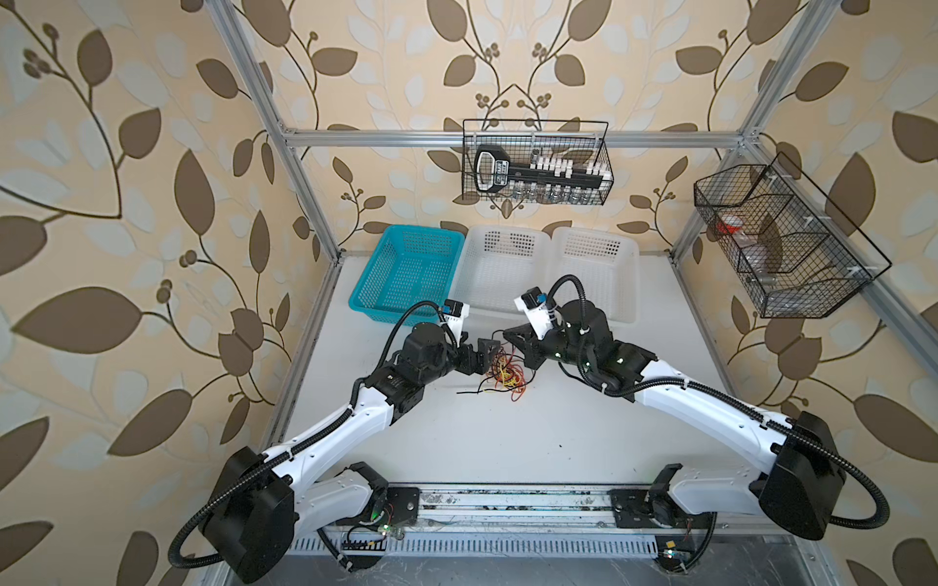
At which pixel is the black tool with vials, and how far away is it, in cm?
(549, 178), 83.8 cm
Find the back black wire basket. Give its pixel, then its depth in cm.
(504, 160), 83.1 cm
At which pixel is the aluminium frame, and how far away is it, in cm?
(298, 166), 99.8 cm
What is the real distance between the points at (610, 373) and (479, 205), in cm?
70.5
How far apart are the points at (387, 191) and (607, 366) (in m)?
0.811
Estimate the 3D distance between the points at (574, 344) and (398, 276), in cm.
73.2
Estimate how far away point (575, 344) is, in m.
0.587
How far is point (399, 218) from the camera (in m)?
1.144
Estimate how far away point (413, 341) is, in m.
0.596
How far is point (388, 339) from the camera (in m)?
0.719
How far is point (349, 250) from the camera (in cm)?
126.6
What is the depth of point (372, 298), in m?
1.065
